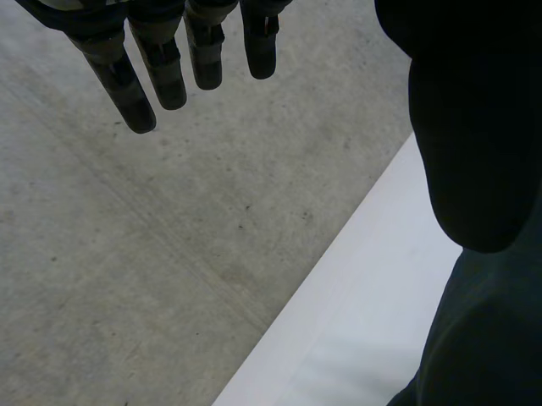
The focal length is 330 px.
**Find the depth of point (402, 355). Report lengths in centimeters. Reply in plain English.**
Depth: 27.6cm.

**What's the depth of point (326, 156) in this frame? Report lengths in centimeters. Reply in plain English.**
The camera is 71.2cm from point (326, 156).

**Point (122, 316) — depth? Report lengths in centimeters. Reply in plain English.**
It's about 48.8cm away.

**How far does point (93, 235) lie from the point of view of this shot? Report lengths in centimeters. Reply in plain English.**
50.1cm, roughly.

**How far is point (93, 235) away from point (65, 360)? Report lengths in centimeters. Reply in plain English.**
Approximately 17.5cm.

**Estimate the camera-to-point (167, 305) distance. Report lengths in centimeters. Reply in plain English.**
Maybe 51.6cm.

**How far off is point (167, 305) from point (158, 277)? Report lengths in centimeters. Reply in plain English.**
About 4.5cm apart.

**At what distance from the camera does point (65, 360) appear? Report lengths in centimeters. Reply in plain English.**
Somewhere near 44.8cm.

